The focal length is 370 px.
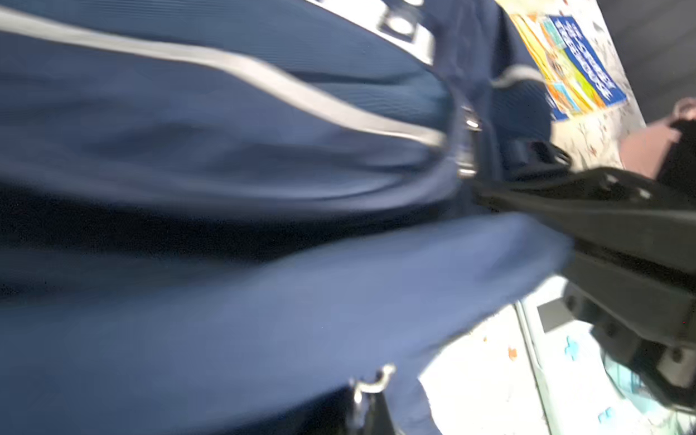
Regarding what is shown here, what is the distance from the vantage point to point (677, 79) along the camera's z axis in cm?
57.6

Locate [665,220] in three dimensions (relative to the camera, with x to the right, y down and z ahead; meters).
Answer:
(0.108, 0.001, 0.127)

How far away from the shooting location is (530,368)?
0.332 metres

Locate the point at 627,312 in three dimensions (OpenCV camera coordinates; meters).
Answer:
(0.103, 0.032, 0.140)

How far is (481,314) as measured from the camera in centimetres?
11.0

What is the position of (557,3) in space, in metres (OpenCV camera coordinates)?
(0.302, -0.290, 0.523)

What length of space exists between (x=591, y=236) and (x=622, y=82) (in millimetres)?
581

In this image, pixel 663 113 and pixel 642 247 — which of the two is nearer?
pixel 642 247

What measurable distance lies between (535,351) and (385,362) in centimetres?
29.6

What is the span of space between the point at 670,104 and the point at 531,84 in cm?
54.9

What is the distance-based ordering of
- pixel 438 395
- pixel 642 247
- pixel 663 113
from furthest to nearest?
pixel 663 113 > pixel 438 395 > pixel 642 247

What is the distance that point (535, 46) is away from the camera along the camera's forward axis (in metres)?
0.412

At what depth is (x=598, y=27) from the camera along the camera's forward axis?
1.873 ft

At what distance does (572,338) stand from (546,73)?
25.8cm

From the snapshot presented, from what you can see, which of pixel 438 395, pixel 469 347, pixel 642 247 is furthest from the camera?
pixel 469 347

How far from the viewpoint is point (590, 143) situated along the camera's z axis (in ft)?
1.559

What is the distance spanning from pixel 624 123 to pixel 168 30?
0.623 metres

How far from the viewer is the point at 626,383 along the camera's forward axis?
37.6cm

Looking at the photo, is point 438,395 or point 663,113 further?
point 663,113

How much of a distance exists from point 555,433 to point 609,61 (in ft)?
1.689

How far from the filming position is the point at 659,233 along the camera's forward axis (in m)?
0.129

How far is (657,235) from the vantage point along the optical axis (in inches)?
5.11
